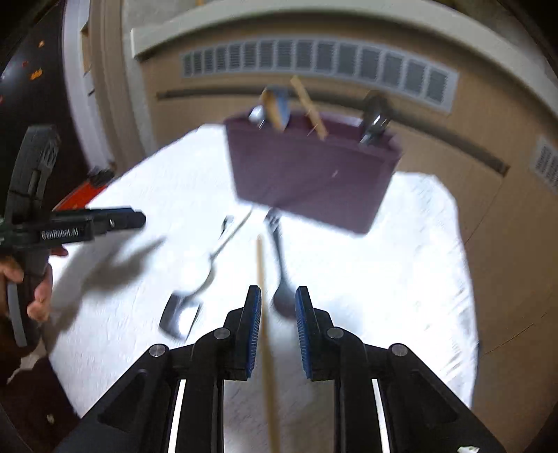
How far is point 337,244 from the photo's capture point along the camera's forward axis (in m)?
0.223

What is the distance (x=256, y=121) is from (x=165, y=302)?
229 millimetres

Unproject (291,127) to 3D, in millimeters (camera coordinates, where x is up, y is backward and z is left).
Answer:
(139, -249, -17)

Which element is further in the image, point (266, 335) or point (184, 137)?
point (184, 137)

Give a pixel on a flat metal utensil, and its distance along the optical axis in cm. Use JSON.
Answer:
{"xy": [178, 317], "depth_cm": 16.5}

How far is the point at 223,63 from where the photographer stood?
0.334 metres

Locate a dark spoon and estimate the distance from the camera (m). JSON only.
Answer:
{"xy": [282, 278], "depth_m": 0.195}

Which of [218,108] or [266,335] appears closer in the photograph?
[266,335]

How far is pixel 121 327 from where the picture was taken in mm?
151

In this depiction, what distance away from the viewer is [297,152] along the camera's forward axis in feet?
0.638

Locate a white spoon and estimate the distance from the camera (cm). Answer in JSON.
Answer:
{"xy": [195, 271], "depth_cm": 20.0}

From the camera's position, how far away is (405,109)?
0.257 metres

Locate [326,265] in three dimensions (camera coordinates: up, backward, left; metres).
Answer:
(-0.028, -0.204, -0.048)

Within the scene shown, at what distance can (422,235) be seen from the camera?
21.6cm

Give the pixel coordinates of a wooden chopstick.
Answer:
(265, 313)

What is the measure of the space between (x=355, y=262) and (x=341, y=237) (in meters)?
0.035

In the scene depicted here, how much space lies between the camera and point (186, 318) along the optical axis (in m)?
0.165

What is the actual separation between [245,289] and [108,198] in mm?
326

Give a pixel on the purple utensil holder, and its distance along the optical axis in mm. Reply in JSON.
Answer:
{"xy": [314, 174], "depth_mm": 205}

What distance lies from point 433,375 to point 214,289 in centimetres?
17.8

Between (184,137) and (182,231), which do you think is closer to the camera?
(182,231)

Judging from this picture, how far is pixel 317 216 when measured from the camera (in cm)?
24.1
